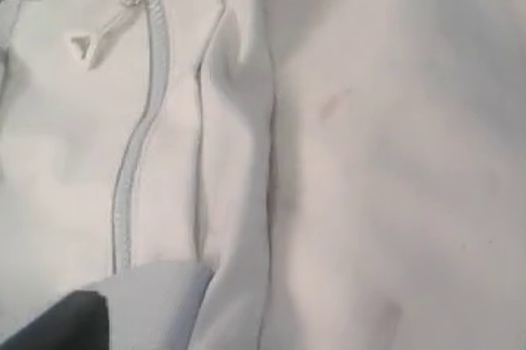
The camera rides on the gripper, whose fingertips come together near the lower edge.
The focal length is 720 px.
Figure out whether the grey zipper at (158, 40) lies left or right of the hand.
Left for the grey zipper at (158, 40).

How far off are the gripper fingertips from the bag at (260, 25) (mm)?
The gap is 232mm.

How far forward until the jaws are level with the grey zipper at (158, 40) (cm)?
About 23.1cm along the axis.

